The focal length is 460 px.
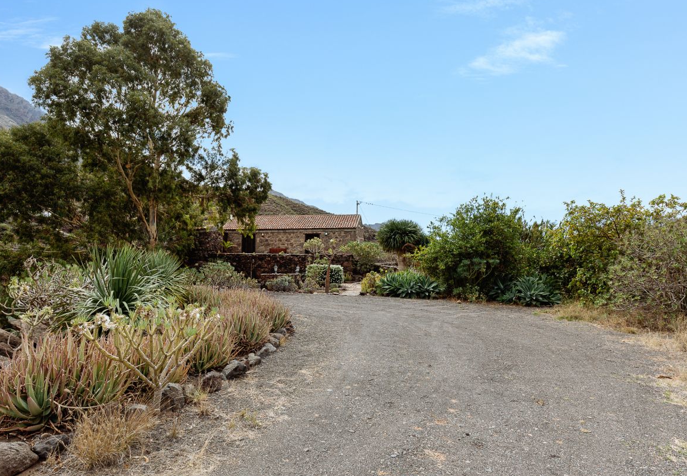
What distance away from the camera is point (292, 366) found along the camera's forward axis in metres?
5.85

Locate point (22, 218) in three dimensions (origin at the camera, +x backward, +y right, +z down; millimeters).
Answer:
(-13947, -9900, -585)

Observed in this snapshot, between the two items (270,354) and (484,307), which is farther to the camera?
(484,307)

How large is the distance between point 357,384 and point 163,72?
14416mm

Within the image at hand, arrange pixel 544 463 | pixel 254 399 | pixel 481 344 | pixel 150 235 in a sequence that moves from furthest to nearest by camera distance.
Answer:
pixel 150 235
pixel 481 344
pixel 254 399
pixel 544 463

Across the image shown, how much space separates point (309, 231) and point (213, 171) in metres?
14.7

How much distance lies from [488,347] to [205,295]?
5086mm

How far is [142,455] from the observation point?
335 centimetres

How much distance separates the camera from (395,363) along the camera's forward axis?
599 centimetres

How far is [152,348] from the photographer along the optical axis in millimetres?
4567

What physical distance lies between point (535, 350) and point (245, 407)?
4.65m

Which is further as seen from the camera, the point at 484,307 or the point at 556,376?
the point at 484,307

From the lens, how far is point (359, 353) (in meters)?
6.52

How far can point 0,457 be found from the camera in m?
3.07

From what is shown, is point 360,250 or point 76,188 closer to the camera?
point 76,188

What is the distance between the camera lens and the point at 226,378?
205 inches

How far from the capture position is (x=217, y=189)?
16.5 meters

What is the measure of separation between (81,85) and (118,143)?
6.24ft

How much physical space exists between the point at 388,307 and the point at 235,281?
511 cm

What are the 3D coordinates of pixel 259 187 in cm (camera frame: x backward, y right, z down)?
(-1695, -313, -189)

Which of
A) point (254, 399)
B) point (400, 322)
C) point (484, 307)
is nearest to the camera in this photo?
point (254, 399)

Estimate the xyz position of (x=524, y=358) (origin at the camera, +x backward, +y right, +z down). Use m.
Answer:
(-6.41, 2.54, 1.69)

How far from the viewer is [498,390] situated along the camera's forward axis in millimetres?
4881
